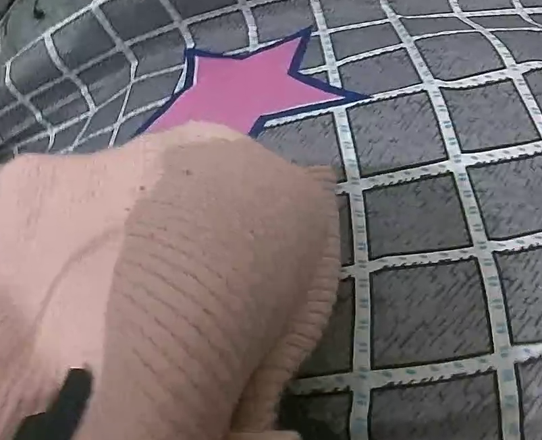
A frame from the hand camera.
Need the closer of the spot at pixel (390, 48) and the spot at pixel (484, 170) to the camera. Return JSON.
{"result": "spot at pixel (484, 170)"}
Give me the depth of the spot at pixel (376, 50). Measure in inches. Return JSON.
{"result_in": 7.8}
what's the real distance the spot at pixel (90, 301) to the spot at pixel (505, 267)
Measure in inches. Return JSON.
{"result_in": 5.2}
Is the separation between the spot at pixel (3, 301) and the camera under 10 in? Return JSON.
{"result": true}
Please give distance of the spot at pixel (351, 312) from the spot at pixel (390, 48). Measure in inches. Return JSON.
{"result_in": 5.6}
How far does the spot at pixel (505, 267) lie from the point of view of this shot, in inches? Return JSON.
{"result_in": 4.5}
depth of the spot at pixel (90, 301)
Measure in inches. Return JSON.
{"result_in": 4.7}
